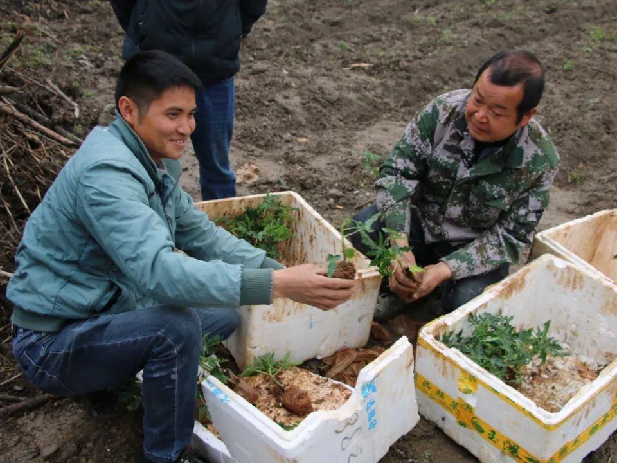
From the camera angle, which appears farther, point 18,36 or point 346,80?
point 346,80

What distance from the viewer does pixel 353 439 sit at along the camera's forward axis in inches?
82.9

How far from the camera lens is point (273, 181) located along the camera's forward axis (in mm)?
4369

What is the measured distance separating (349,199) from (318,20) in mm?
3706

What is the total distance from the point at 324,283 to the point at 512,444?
91cm

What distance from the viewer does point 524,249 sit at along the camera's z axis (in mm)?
3022

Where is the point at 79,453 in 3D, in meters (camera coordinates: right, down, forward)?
(-0.88, 0.85, 2.42)

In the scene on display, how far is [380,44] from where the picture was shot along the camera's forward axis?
6.84m

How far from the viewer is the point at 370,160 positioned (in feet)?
15.1

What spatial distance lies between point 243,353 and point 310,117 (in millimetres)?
3092

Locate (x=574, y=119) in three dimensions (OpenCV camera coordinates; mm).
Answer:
(2351, -990, 5500)

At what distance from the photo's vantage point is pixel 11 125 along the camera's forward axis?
358cm

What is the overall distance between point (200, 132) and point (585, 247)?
7.19ft

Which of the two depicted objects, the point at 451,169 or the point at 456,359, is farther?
the point at 451,169

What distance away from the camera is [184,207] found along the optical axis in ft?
8.00

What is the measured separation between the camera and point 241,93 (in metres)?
5.47

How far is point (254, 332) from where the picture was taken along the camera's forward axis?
253cm

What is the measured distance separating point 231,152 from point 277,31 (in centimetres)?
249

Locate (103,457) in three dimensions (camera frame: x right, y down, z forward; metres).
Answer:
(-0.78, 0.85, 2.39)

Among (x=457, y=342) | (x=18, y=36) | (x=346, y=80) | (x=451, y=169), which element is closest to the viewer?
(x=457, y=342)

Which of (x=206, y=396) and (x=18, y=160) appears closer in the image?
(x=206, y=396)

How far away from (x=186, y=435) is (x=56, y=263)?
73 cm

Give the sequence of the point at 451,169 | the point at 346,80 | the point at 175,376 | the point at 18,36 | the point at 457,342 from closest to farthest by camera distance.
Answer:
the point at 175,376, the point at 457,342, the point at 451,169, the point at 18,36, the point at 346,80
